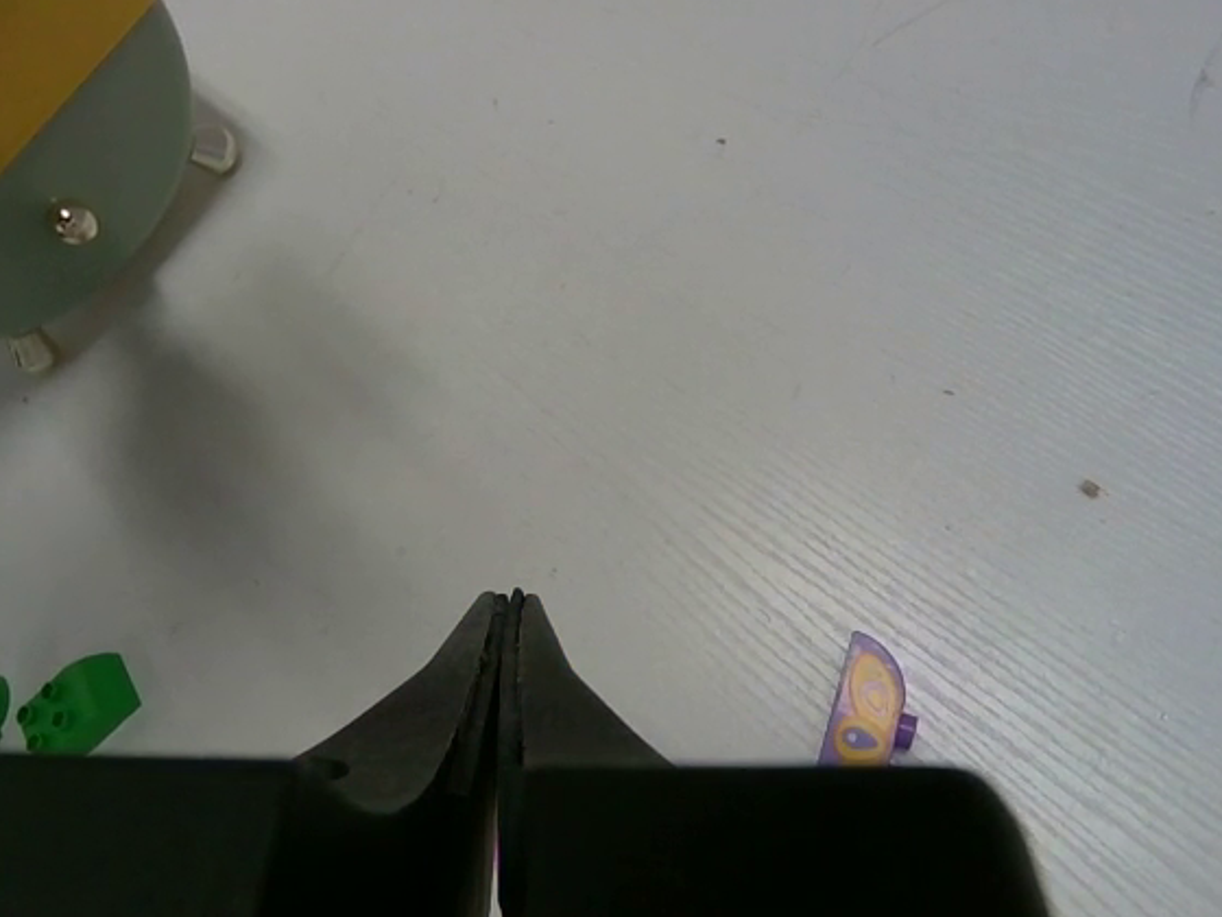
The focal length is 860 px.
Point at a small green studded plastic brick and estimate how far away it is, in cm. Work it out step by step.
Location: (88, 701)
Opposite edges: (54, 680), (103, 736)
Apparent size = sqrt((103 - 54)^2 + (736 - 680)^2) = 74 px
Physical size ≈ 3.4 cm
Depth = focal length * physical size / apparent size = 860 * 3.4 / 74 = 39.5 cm
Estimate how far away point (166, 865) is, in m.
0.03
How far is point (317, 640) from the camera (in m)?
0.37
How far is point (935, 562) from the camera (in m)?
0.29
